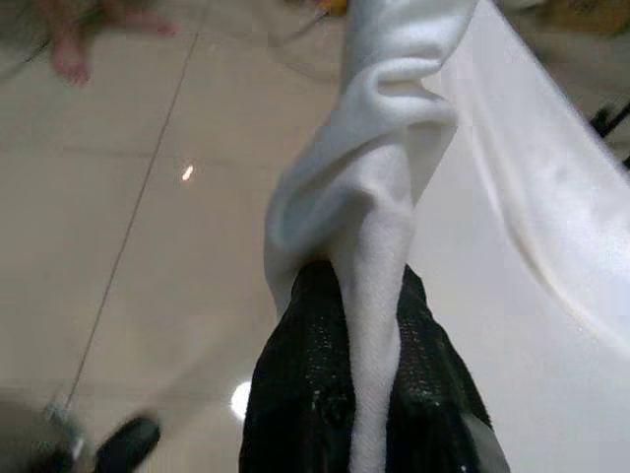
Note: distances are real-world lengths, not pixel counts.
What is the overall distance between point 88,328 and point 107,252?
0.524 ft

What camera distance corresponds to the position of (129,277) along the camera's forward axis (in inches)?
32.19

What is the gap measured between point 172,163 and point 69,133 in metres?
0.269

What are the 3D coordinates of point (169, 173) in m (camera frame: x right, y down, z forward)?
(-0.342, -0.140, 0.942)

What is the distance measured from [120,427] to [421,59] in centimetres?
76.4

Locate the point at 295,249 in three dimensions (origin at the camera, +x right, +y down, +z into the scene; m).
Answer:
(-0.004, 0.004, 0.088)

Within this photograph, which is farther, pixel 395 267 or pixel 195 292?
pixel 195 292

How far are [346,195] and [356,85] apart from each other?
0.076 feet

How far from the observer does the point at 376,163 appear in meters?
0.070

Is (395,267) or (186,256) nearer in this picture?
(395,267)

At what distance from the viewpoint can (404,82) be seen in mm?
80

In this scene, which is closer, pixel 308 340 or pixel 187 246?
pixel 308 340

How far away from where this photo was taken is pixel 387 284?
0.062 m

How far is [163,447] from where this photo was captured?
0.653 m

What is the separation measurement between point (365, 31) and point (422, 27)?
0.041 ft

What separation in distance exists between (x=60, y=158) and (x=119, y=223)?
23.8cm

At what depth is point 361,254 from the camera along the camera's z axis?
0.065 metres

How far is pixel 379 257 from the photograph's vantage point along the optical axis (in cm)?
6.3

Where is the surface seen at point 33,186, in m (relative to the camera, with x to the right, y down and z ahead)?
(-0.623, -0.103, 0.881)

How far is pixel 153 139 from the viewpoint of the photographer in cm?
99.2

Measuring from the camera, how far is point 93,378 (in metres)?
0.707
